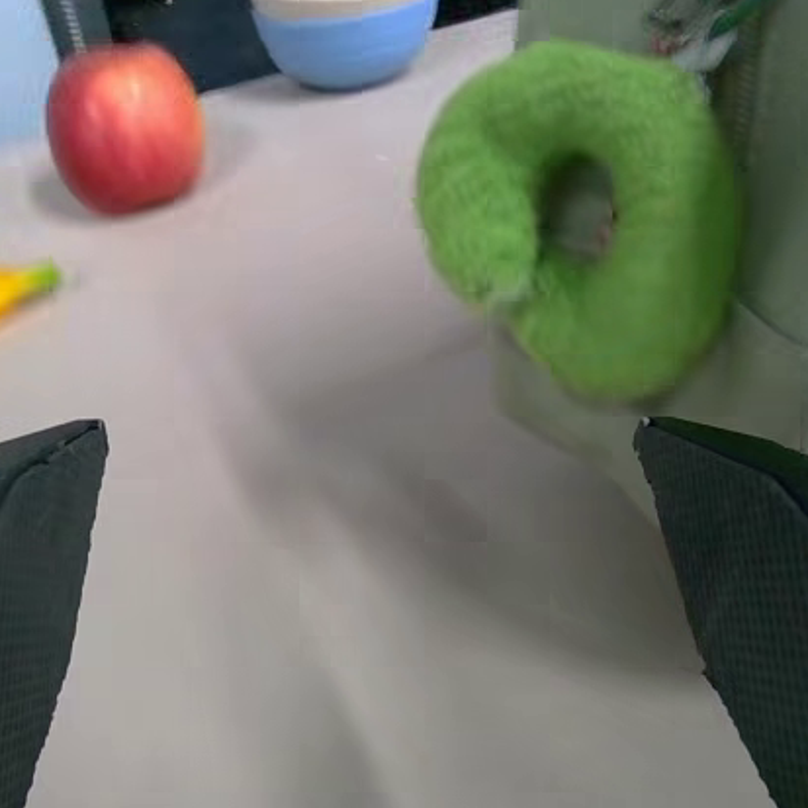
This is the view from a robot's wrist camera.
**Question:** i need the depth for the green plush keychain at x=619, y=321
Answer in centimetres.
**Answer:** It's about 13.2cm away.

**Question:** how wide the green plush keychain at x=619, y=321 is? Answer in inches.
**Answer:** roughly 2.3in

